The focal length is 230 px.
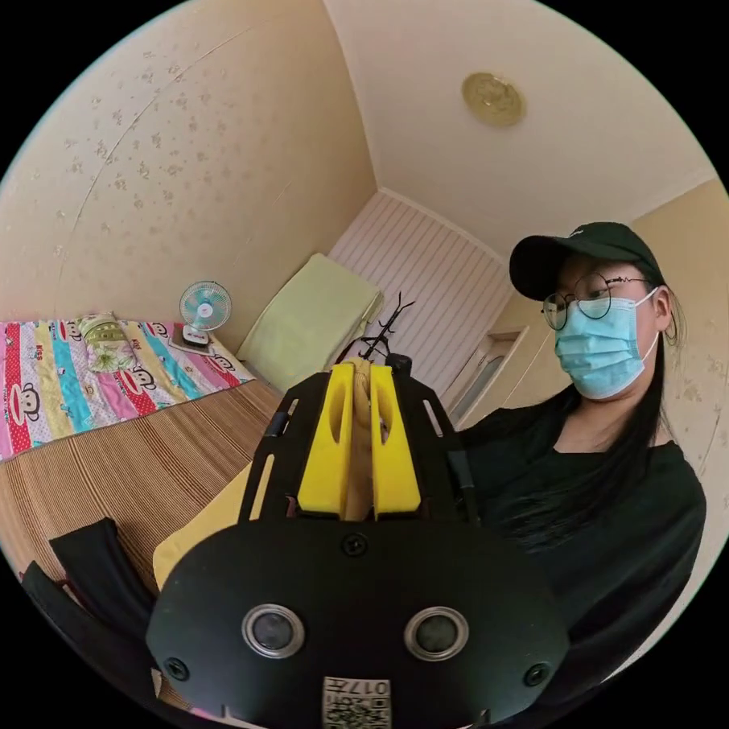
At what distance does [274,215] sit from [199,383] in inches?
61.68

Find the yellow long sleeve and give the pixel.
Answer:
[358,448]

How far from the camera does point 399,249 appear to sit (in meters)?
2.743

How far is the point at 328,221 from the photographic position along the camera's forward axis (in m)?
2.414

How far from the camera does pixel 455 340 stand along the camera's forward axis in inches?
106.99

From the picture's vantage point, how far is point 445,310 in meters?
2.711

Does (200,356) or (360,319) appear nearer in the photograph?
(200,356)

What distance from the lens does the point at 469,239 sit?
2.625m

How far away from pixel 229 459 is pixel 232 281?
159.6cm

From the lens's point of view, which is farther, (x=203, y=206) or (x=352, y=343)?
(x=352, y=343)

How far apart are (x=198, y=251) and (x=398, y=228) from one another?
8.020ft

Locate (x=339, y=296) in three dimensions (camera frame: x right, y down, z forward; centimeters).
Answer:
(-29.0, -78.0, 252.2)

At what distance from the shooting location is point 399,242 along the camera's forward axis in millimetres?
2740

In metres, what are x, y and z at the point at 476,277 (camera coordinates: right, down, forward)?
(1.479, -1.156, 2.643)

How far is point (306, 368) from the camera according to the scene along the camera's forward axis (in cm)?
249.8

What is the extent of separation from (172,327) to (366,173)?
274.8 centimetres

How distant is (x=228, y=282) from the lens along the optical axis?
1753 millimetres
